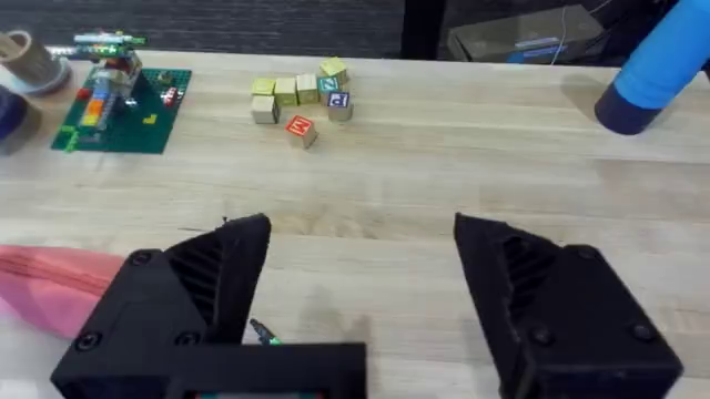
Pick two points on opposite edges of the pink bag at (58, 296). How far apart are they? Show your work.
Actual size ≈ 9.3 cm
Opposite edges: (56, 334), (61, 248)
Apparent size = √((61 − 56)² + (334 − 248)²) = 86 px
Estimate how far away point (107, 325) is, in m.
0.111
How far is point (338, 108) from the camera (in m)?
0.570
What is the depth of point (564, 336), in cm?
10.4
